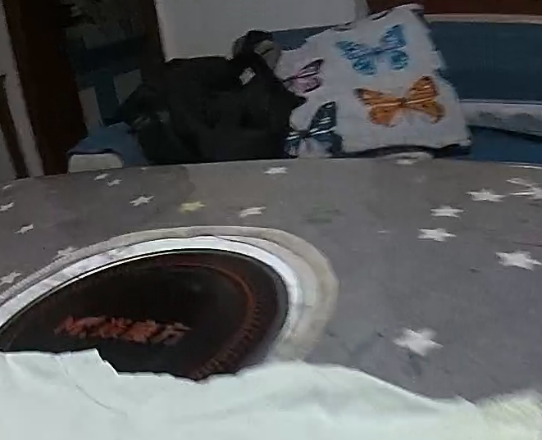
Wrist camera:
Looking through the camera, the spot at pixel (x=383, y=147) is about 161.7 cm away.
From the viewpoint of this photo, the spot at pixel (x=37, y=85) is 282.4 cm away.
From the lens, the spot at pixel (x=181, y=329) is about 39.2 cm away.
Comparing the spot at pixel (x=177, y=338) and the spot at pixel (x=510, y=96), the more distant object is the spot at pixel (x=510, y=96).
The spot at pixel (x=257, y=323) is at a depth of 38.2 cm.
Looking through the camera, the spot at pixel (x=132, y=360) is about 36.9 cm away.
